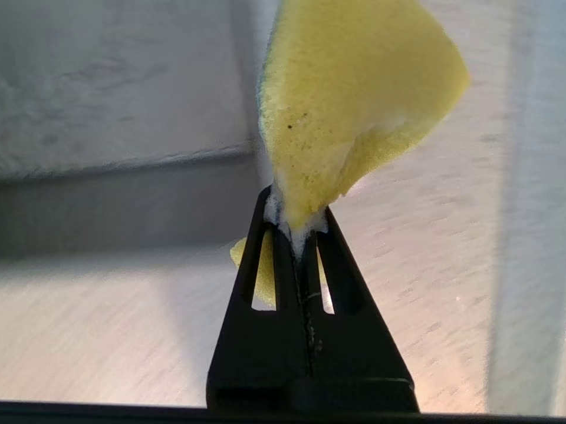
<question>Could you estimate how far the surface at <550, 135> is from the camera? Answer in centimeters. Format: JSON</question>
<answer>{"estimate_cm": 14.0}</answer>
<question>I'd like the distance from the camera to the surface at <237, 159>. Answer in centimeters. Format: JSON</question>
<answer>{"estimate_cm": 36.1}</answer>
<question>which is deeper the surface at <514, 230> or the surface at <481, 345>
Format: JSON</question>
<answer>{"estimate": "surface at <481, 345>"}</answer>
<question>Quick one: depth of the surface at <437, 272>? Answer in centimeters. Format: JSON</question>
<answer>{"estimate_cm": 18.4}</answer>
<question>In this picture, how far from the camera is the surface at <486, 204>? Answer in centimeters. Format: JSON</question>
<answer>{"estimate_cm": 17.4}</answer>
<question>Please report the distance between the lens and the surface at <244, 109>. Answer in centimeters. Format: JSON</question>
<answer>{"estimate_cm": 34.8}</answer>
